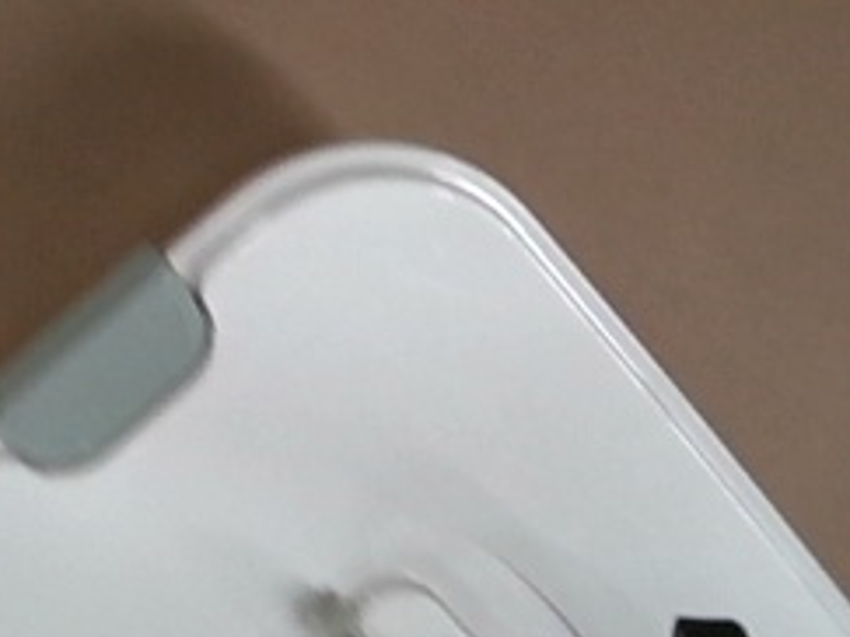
Please say whether the grey latch is too wide for gripper fingers that open to 50 millimeters.

no

In this wrist photo, which way must the grey latch be shifted sideways to sit at the horizontal centre?

right

